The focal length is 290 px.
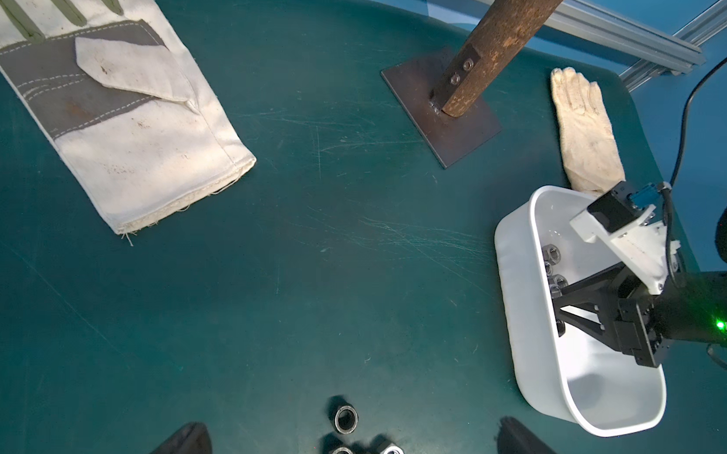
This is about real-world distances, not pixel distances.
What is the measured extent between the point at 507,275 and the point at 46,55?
0.460 m

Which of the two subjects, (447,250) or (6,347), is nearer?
(6,347)

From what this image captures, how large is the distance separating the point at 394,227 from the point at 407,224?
1.7 centimetres

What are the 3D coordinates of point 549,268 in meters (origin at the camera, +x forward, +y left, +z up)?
(0.386, -0.240, -0.052)

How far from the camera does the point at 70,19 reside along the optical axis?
24.6 centimetres

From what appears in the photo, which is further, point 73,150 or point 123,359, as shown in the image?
point 73,150

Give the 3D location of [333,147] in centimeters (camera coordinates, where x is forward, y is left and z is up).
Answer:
(31.4, 3.2, 7.7)

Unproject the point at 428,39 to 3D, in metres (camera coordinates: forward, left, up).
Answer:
(0.432, -0.090, 0.242)

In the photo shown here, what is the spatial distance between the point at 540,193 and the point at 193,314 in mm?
354

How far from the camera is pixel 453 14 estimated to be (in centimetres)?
46.2

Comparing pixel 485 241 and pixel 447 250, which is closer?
pixel 447 250

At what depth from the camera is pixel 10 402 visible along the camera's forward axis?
16.4 cm

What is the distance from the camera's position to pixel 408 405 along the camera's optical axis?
260mm

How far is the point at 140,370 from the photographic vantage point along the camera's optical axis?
0.193m

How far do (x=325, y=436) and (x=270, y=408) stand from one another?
51mm

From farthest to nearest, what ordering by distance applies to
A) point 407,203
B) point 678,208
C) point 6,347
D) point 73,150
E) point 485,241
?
point 678,208
point 485,241
point 407,203
point 73,150
point 6,347

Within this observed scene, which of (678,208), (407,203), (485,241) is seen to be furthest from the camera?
(678,208)

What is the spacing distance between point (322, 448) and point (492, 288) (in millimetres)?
239

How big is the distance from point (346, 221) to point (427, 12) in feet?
1.112

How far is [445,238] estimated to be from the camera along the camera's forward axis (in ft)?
1.102

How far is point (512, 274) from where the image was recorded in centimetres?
32.8

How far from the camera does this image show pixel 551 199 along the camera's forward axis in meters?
0.353

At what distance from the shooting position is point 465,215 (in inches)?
14.10
